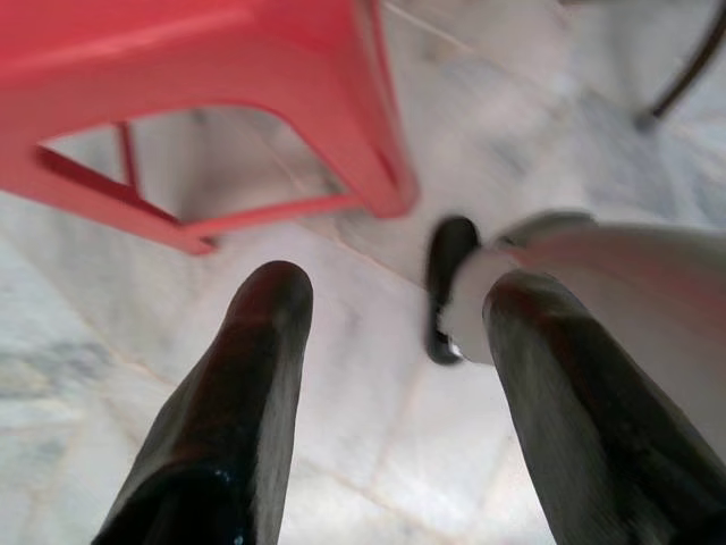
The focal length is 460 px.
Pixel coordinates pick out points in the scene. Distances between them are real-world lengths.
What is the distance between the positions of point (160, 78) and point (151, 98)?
0.017 m

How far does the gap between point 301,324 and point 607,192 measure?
0.618 metres

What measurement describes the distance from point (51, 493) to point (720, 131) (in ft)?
3.514

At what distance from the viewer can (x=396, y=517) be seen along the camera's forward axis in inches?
24.81

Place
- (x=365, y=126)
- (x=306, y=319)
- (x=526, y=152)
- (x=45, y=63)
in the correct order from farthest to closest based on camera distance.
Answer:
(x=526, y=152), (x=365, y=126), (x=45, y=63), (x=306, y=319)

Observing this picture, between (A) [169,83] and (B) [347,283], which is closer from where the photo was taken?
(A) [169,83]

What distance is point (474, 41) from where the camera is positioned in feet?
1.989

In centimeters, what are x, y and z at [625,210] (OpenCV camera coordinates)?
(34.3, -8.4, 59.9)

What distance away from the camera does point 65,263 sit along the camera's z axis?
668mm

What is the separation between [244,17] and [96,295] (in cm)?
60.7

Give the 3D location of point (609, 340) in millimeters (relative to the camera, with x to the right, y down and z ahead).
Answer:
(38, 10, 71)

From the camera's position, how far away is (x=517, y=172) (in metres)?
0.608

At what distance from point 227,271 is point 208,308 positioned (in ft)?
0.193

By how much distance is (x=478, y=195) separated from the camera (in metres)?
0.612

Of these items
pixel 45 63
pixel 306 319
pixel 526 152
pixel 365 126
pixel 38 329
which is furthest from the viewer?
pixel 38 329

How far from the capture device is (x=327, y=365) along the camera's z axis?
2.082ft

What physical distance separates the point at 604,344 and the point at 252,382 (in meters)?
0.053

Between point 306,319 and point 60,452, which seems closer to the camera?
point 306,319

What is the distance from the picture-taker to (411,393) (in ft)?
2.048

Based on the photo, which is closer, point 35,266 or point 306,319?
point 306,319

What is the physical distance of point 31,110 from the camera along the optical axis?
0.686ft

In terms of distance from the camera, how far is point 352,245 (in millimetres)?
628

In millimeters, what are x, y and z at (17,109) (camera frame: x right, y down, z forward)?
(-159, -75, 206)
